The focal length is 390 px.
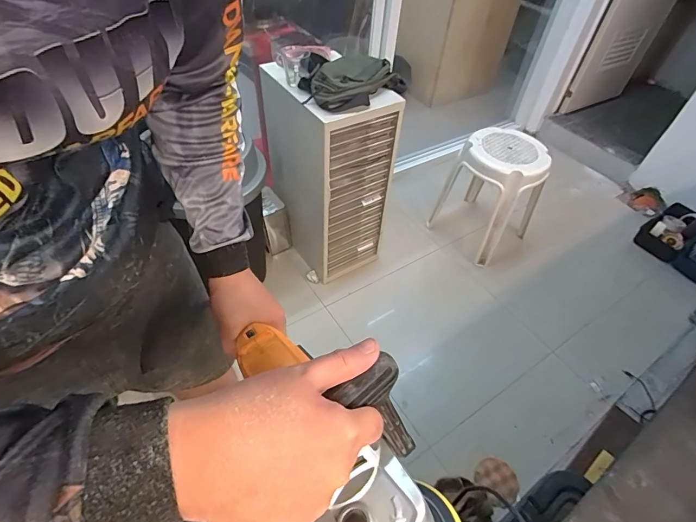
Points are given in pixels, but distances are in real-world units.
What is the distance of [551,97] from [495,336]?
4.859ft

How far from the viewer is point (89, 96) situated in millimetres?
229

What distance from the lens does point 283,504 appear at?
0.233m

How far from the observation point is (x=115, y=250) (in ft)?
1.162

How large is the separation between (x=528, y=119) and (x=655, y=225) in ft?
2.869

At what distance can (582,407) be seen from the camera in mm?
1310

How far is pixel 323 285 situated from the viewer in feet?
5.175

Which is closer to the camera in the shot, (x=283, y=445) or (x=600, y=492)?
(x=283, y=445)

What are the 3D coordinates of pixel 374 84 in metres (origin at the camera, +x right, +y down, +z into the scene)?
(0.079, -0.517, 1.148)

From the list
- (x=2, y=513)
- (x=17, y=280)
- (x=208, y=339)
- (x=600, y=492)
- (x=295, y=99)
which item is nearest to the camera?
(x=2, y=513)

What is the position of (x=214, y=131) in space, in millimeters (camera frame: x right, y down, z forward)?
(-152, -149, 450)

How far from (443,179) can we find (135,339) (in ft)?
4.635

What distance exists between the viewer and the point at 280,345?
45.5 cm

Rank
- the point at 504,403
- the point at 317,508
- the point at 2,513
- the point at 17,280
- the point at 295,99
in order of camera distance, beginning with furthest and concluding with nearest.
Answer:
the point at 504,403, the point at 295,99, the point at 17,280, the point at 317,508, the point at 2,513

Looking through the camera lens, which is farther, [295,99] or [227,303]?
[295,99]

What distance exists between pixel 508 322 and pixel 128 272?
143.2 centimetres

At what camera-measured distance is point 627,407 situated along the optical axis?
1300 mm

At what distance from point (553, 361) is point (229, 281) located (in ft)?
4.487

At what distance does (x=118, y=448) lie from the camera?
0.207 metres

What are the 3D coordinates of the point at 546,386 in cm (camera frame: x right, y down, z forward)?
(70.1, 44.1, 137.7)

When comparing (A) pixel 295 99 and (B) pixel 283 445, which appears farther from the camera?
(A) pixel 295 99

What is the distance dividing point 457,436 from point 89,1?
1.428 metres

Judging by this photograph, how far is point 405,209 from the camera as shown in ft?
5.523
